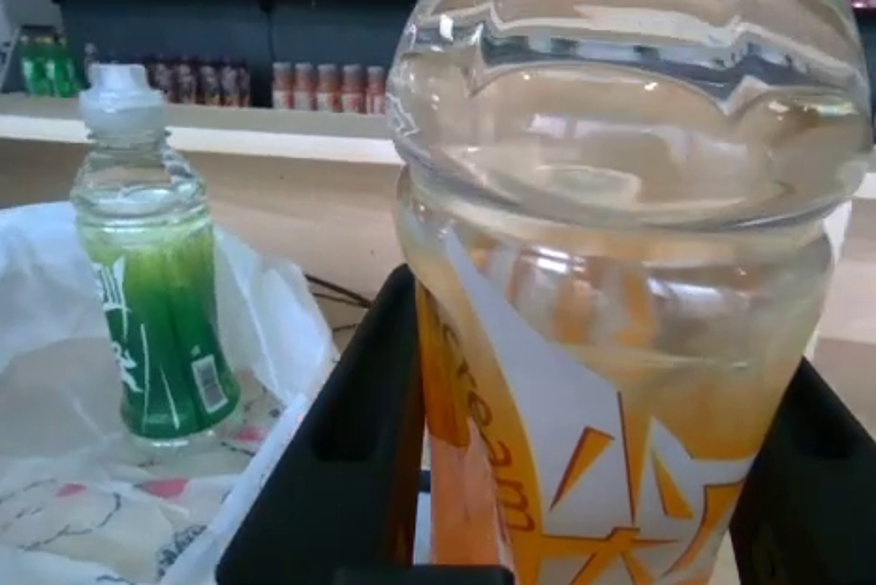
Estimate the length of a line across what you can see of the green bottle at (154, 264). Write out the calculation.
Real size ≈ 22.1 cm
Edges: (106, 64), (195, 433)
Size in the image = sqrt((195 - 106)^2 + (433 - 64)^2) = 380 px
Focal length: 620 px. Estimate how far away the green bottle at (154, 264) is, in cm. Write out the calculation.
Distance = focal length * real size / size in the image = 620 * 22.1 / 380 = 36.1 cm
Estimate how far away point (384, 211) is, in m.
0.597
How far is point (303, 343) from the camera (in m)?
0.404
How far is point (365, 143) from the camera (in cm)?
45.8
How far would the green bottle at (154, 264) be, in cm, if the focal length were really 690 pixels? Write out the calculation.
Distance = focal length * real size / size in the image = 690 * 22.1 / 380 = 40.1 cm
